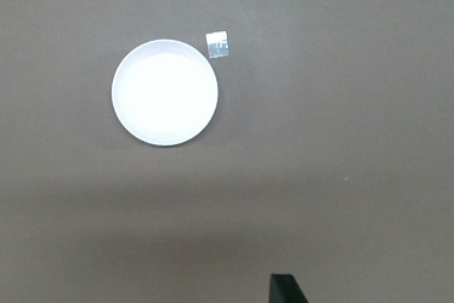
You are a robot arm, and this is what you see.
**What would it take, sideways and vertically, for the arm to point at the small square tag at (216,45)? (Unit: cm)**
7.4 to the right; 10.0 up

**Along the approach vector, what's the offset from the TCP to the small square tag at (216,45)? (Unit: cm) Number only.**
40.7

